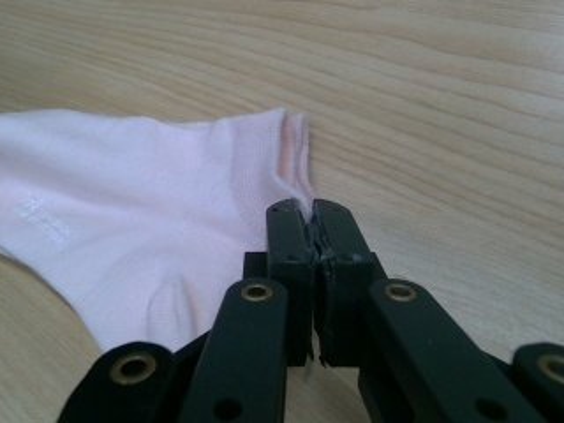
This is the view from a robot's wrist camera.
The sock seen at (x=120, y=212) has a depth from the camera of 14 cm.
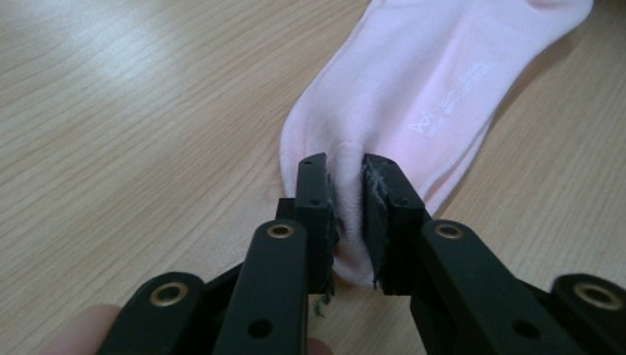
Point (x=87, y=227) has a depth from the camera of 11 cm.
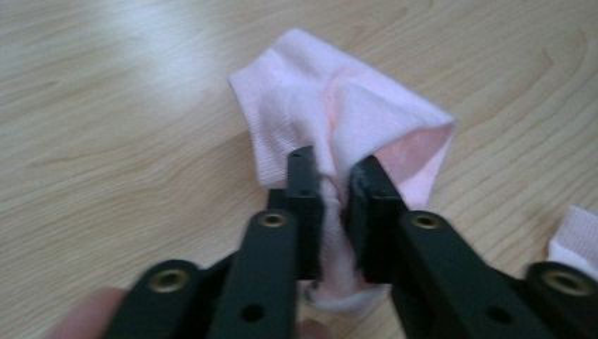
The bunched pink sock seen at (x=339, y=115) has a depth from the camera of 10 cm.
